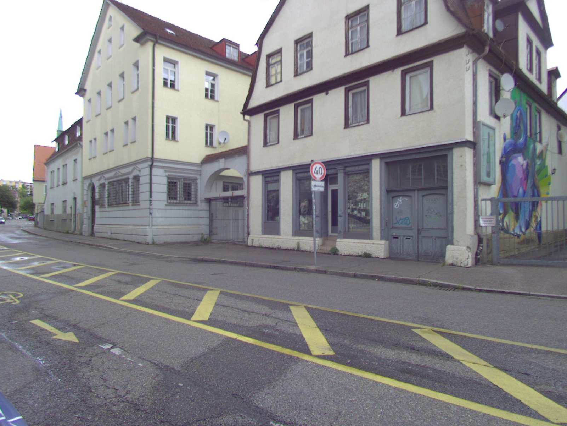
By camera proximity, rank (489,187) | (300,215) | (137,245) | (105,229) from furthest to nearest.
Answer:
(105,229)
(137,245)
(300,215)
(489,187)

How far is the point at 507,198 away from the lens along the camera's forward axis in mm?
13226

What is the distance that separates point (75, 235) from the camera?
90.4 feet

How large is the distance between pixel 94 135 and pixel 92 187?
156 inches

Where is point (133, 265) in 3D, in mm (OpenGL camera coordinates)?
(-4948, -1681, -11402)

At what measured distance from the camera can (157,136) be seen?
18.9 meters

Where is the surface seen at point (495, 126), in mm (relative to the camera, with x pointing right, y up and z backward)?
(7260, 2887, -12485)

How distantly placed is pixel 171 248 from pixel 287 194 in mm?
6505

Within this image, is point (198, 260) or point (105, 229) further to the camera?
point (105, 229)

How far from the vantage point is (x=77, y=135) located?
29792 mm

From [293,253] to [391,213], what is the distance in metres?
4.14

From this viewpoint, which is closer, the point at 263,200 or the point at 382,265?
the point at 382,265

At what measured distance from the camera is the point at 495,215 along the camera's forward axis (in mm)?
10973

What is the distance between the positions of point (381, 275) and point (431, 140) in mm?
4836

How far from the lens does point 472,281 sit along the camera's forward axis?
8.64 m

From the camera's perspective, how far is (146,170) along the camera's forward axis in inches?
735

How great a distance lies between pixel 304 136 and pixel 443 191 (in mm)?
6253

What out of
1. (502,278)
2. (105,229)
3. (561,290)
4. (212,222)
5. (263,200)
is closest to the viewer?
(561,290)

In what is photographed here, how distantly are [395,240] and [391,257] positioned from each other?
627 mm

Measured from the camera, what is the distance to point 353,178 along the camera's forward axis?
45.0 feet

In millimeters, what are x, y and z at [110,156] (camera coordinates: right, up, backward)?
(-11268, 3552, -22375)

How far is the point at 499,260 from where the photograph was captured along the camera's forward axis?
10922 millimetres

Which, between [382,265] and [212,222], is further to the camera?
[212,222]
